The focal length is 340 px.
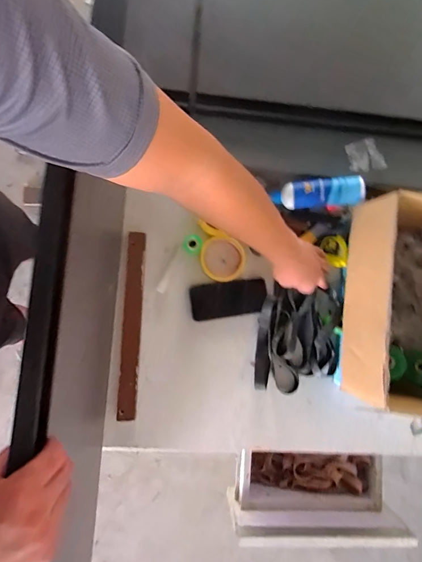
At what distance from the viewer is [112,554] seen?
1.316m

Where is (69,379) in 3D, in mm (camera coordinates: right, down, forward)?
(-268, 185, 670)

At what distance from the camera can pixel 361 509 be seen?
0.868 m

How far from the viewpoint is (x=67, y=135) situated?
23.1 cm

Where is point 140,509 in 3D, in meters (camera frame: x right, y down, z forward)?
(-0.269, 0.875, 1.378)

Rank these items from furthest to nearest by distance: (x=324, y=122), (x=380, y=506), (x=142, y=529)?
(x=142, y=529), (x=380, y=506), (x=324, y=122)

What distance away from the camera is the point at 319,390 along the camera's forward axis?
735 millimetres

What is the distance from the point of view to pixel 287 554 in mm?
1440

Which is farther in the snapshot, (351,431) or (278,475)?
(278,475)

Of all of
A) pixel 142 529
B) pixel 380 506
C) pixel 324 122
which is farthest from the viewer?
pixel 142 529

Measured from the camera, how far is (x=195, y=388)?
0.705 meters

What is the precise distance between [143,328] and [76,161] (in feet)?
1.537

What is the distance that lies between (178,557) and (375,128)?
5.118 ft

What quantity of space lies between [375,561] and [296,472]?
0.966m

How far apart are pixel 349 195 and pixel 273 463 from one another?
72.6 cm

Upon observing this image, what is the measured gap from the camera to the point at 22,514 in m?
0.308

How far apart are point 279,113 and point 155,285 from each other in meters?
0.425

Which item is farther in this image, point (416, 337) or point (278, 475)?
point (278, 475)

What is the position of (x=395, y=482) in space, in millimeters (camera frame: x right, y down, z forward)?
(765, 833, 1435)

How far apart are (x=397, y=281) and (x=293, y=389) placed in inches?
12.54

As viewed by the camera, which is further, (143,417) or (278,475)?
(278,475)

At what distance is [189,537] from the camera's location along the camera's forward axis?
1335 mm

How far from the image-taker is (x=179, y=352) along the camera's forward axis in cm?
70.0
